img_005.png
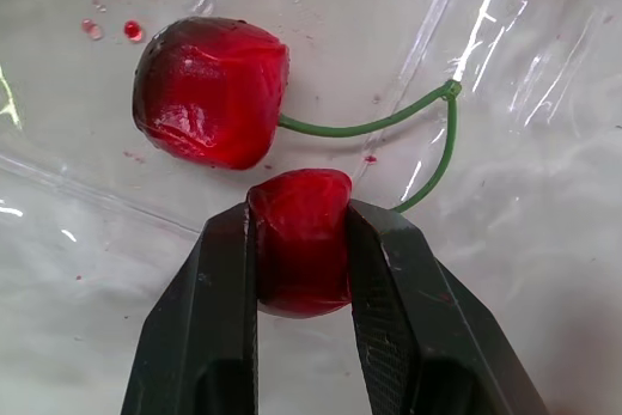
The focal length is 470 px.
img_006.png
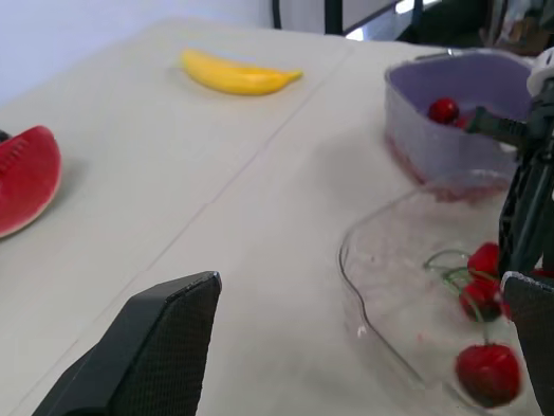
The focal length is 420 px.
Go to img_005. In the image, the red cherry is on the left.
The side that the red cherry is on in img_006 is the right.
